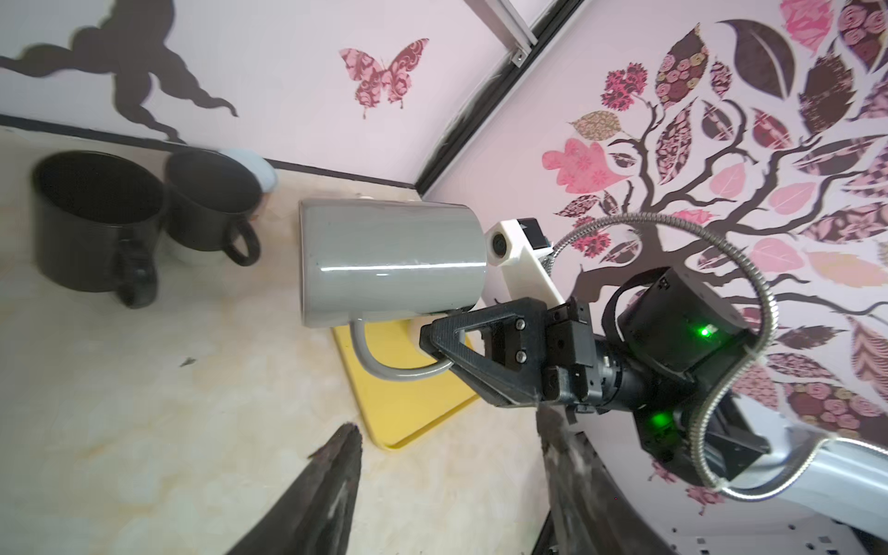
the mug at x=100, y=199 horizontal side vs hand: Left.
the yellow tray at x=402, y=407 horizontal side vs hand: Left.
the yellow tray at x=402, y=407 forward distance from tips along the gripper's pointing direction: 25 cm.
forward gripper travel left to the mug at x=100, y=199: 23 cm.
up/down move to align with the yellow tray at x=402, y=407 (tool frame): 29 cm down.
